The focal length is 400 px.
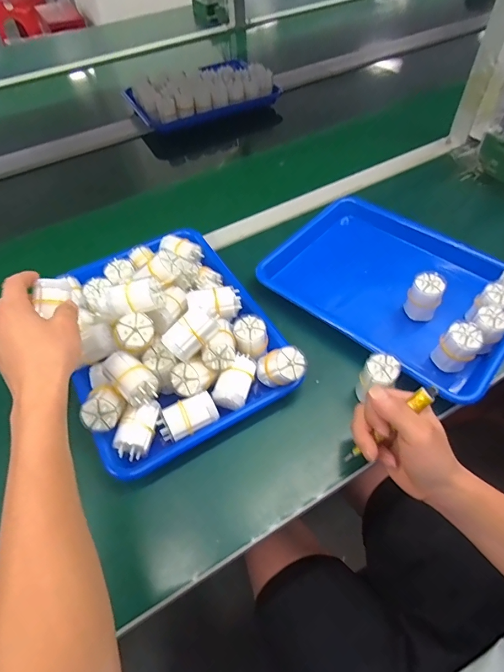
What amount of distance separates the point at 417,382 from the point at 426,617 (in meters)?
0.270

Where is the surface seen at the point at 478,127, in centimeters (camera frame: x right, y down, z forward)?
(44.0, -40.4, 77.2)

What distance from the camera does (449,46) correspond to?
1168mm

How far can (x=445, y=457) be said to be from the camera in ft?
1.209

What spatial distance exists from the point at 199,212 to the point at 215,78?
0.995 feet

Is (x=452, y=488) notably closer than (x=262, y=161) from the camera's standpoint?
Yes

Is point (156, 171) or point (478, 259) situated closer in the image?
point (478, 259)

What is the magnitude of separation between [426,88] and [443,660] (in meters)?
1.512

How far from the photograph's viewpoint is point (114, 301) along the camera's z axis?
0.450m

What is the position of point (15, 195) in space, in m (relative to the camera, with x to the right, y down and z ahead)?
(-0.559, -0.331, 0.939)

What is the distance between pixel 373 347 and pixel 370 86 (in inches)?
49.93

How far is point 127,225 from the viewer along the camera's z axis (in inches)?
41.82

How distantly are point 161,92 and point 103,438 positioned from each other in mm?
791

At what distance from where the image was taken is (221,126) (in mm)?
938

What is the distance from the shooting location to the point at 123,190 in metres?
1.019

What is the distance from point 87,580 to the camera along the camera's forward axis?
286 millimetres

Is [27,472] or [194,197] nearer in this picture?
[27,472]

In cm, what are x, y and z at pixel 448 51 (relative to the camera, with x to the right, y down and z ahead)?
(58.4, -84.6, 118.2)

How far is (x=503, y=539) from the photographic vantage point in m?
0.363

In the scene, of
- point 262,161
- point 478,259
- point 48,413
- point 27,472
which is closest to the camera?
point 27,472

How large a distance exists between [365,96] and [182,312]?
1323 millimetres

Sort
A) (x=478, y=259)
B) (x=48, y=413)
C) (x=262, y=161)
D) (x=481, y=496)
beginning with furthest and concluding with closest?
1. (x=262, y=161)
2. (x=478, y=259)
3. (x=481, y=496)
4. (x=48, y=413)

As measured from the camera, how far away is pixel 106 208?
1031mm
